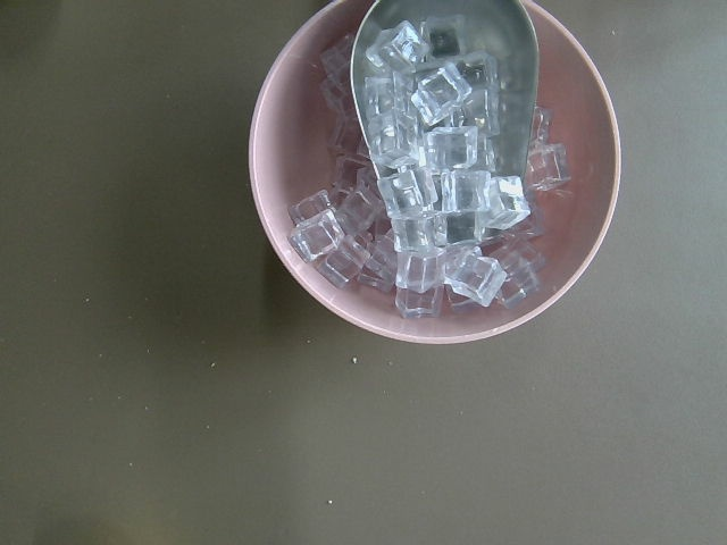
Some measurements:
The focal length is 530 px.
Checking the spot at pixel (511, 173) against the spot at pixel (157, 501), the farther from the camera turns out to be the spot at pixel (157, 501).
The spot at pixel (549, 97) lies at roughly 320 mm from the camera.
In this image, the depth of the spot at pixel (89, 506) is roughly 360 mm.
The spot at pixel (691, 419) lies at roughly 380 mm from the camera.
